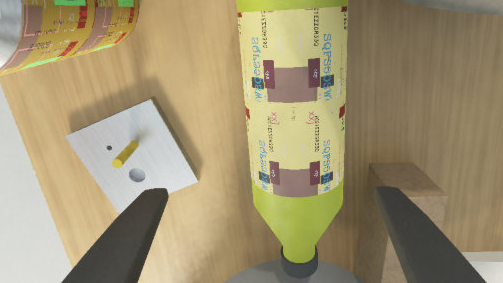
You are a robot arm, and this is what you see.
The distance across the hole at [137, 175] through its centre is 1.3cm.
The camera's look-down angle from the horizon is 66 degrees.
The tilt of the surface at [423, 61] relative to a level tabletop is 0 degrees.
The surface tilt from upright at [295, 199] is 81 degrees.
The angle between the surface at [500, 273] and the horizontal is 0 degrees.
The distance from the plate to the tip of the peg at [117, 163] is 3.2cm.
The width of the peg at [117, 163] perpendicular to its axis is 0.7cm.
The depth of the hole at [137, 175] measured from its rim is 0.5cm.
